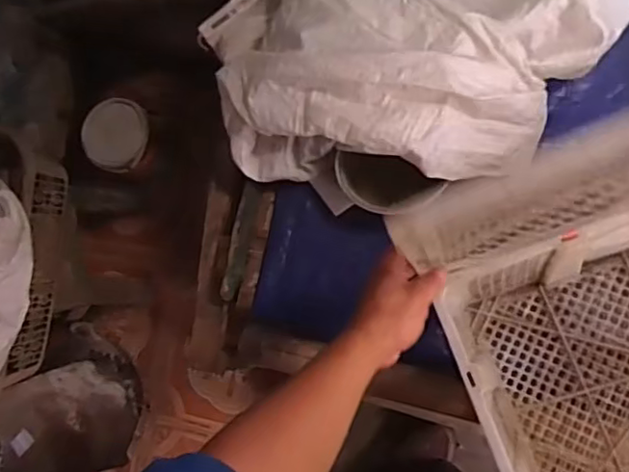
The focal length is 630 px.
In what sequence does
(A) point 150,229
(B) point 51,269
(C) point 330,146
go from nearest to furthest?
(C) point 330,146
(B) point 51,269
(A) point 150,229

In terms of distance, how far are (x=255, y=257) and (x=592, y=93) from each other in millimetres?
533

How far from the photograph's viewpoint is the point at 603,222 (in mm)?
689

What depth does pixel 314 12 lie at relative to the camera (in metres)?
0.840

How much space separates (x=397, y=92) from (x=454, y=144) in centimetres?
9.6

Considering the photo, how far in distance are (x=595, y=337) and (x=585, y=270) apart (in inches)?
3.43

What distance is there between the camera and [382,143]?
2.629 feet

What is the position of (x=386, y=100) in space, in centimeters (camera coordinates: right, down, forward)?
(8.9, -17.0, 80.2)

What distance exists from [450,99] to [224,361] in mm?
537

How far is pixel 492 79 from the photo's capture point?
2.602ft

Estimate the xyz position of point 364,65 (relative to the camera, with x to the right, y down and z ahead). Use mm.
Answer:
(60, -208, 779)

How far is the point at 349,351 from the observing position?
551 mm

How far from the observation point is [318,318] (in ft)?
3.129

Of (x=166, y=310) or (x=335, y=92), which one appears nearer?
(x=335, y=92)

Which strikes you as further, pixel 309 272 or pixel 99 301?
pixel 99 301

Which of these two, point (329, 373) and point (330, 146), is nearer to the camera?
point (329, 373)

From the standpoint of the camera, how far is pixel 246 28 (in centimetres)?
102.3

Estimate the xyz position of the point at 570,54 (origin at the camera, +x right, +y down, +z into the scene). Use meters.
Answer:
(0.315, -0.225, 0.813)

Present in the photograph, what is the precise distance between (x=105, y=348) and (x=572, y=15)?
126.6cm

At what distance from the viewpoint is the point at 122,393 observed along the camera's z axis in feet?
5.072

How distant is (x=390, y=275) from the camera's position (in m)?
0.590

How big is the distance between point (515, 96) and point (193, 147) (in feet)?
3.170

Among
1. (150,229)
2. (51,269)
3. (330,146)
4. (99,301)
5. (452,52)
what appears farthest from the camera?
(150,229)
